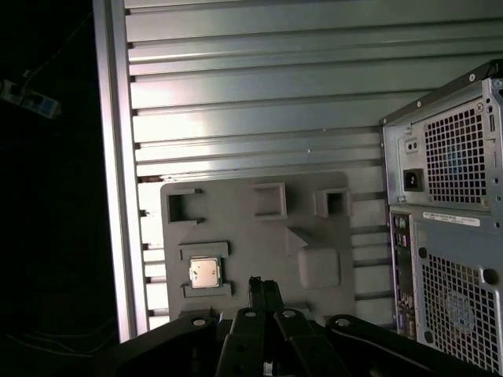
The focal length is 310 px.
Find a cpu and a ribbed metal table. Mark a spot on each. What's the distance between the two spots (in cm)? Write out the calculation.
Cpu: pixel (205, 273), depth: about 34.9 cm
Ribbed metal table: pixel (251, 94), depth: about 36.7 cm
Difference across the image: about 21.3 cm
Depth difference = 36.7 - 34.9 = 1.8 cm
Distance = sqrt(difference across the image^2 + depth difference^2) = sqrt(21.3^2 + 1.8^2) = 21.4 cm
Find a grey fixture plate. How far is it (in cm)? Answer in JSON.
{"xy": [251, 228], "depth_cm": 36.2}
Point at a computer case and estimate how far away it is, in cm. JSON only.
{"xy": [448, 221], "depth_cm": 25.1}
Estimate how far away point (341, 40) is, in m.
0.366
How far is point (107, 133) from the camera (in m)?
0.365
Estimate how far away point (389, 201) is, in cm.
35.9
